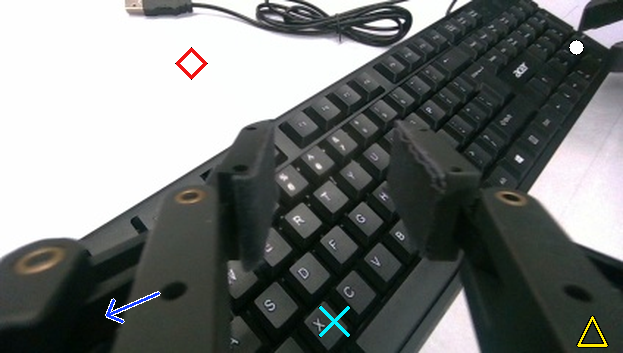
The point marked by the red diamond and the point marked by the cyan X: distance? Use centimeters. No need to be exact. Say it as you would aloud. Eighteen centimetres.
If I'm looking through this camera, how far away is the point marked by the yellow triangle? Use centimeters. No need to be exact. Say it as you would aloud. Five centimetres.
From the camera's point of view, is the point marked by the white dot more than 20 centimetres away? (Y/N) Y.
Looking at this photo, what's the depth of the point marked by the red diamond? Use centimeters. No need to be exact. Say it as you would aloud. Twenty-one centimetres.
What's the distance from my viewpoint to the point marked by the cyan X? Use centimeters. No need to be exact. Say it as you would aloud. Thirteen centimetres.
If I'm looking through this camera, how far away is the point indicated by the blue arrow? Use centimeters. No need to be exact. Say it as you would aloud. Six centimetres.
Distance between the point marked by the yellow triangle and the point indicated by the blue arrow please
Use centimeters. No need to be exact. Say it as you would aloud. Eight centimetres.
